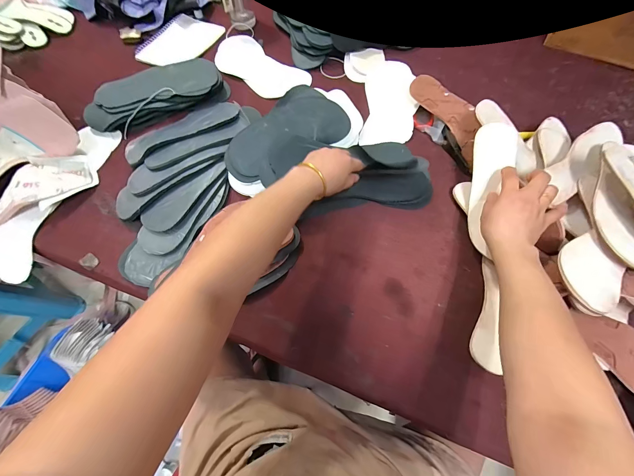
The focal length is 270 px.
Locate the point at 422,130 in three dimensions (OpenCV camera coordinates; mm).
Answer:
(224, -227, 570)

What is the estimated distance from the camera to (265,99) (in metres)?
0.630

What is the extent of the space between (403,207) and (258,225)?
319 mm

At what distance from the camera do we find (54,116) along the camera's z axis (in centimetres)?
47.9

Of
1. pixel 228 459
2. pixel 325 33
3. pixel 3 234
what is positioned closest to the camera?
pixel 228 459

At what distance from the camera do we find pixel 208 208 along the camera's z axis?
49.0cm

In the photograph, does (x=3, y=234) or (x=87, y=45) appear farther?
(x=87, y=45)

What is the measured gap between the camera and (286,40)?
694mm

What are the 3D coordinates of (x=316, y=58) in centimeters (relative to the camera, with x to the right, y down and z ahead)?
(0.0, -43.2, 64.7)

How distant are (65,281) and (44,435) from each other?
4.777 ft

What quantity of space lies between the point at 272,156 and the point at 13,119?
17.54 inches

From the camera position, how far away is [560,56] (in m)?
0.649

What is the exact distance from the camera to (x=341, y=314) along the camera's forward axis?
1.421ft

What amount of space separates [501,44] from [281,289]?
0.816 meters

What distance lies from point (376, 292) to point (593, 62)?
0.769 metres

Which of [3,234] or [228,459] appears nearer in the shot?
[228,459]

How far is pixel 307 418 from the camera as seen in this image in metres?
0.493

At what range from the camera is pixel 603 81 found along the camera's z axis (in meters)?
0.617

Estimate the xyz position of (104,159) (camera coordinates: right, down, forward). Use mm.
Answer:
(-443, -163, 561)

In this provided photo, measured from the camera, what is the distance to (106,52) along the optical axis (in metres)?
0.672

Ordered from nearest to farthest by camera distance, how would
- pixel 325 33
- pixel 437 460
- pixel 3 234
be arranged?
pixel 437 460, pixel 3 234, pixel 325 33

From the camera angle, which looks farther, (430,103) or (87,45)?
(87,45)

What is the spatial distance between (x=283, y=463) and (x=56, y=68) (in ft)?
2.971
